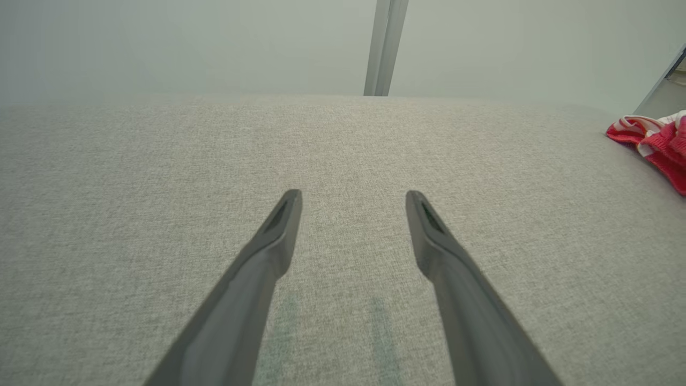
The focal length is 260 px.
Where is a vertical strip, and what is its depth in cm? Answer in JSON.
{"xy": [385, 47], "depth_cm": 63.3}
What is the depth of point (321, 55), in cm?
60.6
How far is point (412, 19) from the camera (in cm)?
60.0
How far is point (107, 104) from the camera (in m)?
0.29
